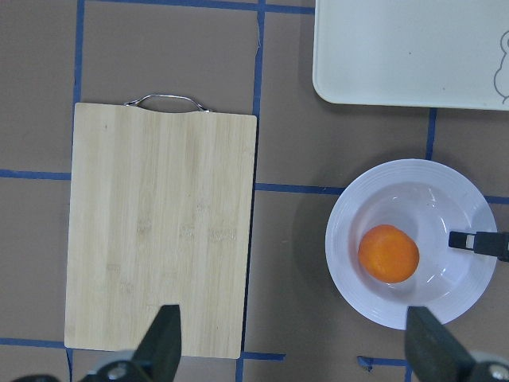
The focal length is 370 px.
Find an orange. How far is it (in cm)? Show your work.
Pixel: (387, 252)
Opposite edges: (369, 273), (407, 235)
Span in pixels = √((407 - 369)² + (273 - 235)²) = 54 px
True span ≈ 6.9 cm
Distance from the camera = focal length · true span / span in pixels = 370 · 6.9 / 54 = 47.3 cm
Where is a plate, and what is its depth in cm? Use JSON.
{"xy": [421, 196], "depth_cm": 49.8}
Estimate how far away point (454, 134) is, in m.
0.51
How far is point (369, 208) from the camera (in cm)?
48.9
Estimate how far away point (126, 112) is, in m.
0.49
